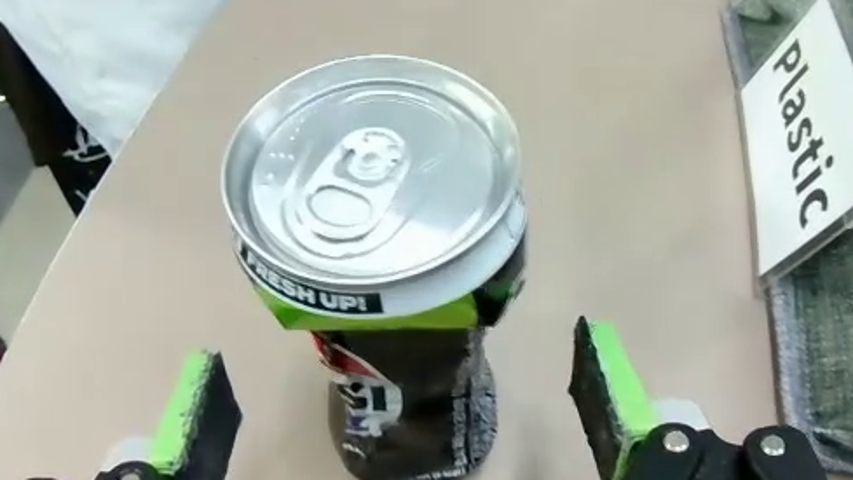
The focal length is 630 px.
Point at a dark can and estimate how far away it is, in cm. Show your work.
Position in the image: (370, 175)
Edges: (255, 286), (524, 260)
Size in the image = √((524 − 255)² + (286 − 260)²) = 270 px
True size ≈ 4.8 cm
Distance = focal length × true size / size in the image = 630 × 4.8 / 270 = 11.2 cm
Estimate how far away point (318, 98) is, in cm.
12.2
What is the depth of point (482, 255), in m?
0.10
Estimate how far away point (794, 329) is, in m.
0.20
